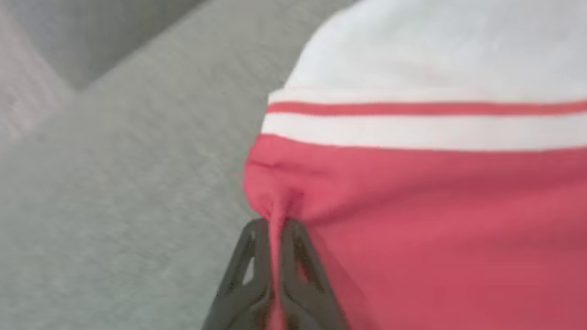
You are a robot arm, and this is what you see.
Q: Work out how far point column 162, row 72 is from the camera's viewpoint. Answer in inches. Round it. Answer in a sentence.
A: It's about 7 inches away.
Q: Work out how far point column 211, row 228 is from the camera's viewpoint. Answer in inches. Round it. Answer in a sentence.
A: It's about 5 inches away.
Q: Work out how far point column 241, row 71 is from the camera's viewpoint. Answer in inches. Round it. Answer in a sentence.
A: It's about 6 inches away.
Q: Work out how far point column 16, row 47 is from the camera's viewpoint. Answer in inches. Round it. Answer in a sentence.
A: It's about 25 inches away.
